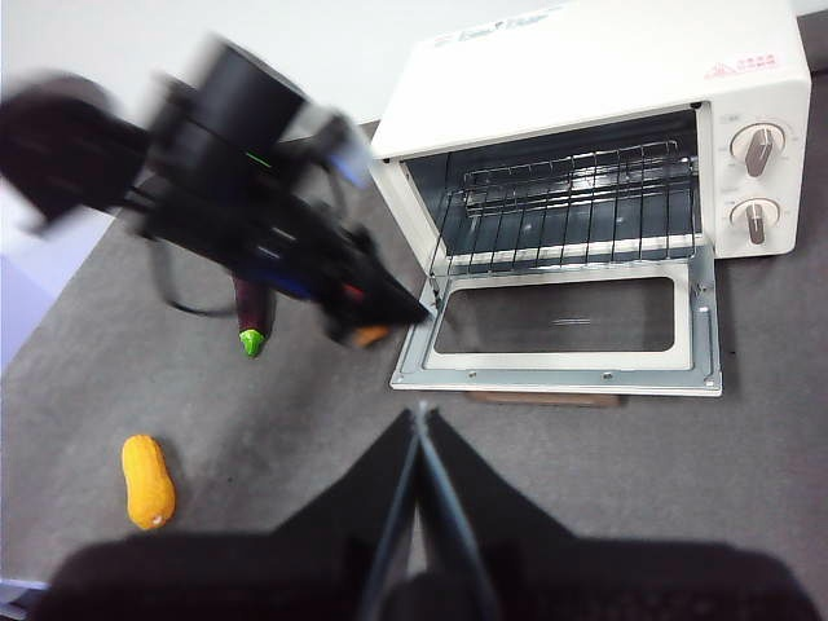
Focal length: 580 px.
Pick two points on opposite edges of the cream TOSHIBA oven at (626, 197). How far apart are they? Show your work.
Physical size ≈ 35.9 cm
Edges: (384, 197), (798, 197)
Size in pixels = 798 - 384 = 414 px
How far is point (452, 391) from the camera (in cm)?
58.9
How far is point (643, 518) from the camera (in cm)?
45.2
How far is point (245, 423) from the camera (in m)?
0.660
